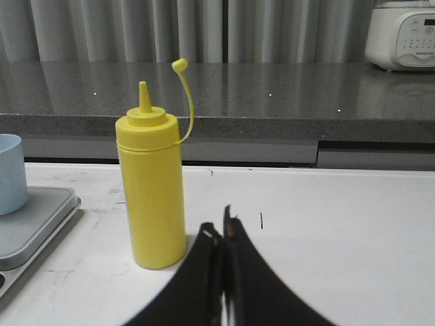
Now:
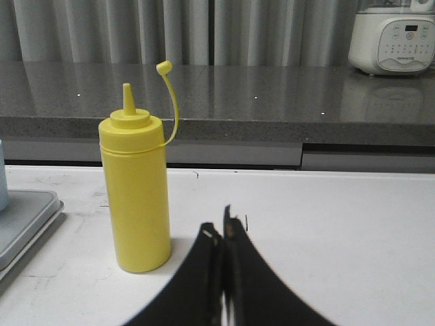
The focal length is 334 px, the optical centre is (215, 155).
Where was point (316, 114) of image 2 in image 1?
[332, 111]
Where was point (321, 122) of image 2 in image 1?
[337, 119]
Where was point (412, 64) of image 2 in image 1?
[431, 59]
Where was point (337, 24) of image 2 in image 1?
[353, 19]
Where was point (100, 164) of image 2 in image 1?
[117, 162]
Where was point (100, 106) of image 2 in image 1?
[116, 105]
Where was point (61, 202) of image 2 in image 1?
[78, 199]
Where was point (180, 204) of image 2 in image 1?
[195, 202]
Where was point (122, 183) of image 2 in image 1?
[138, 179]
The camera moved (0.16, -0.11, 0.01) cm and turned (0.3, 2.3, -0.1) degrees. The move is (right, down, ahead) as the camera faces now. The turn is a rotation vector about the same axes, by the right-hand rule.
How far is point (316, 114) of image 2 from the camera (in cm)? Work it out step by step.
Match in image 1: (332, 111)
Lens distortion: small
With the camera's turn undone = (332, 111) rotated by (-0.3, -2.3, 0.1) degrees = (317, 114)
Shift in x = 317 - 316 = 1 px, too small to triangulate
Depth by eye ≈ 60.4 cm
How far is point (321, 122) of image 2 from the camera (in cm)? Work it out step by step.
Match in image 1: (337, 119)
Lens distortion: small
With the camera's turn undone = (337, 119) rotated by (-0.3, -2.3, 0.1) degrees = (322, 121)
Shift in x = 322 - 321 = 1 px, too small to triangulate
Depth by eye ≈ 56.2 cm
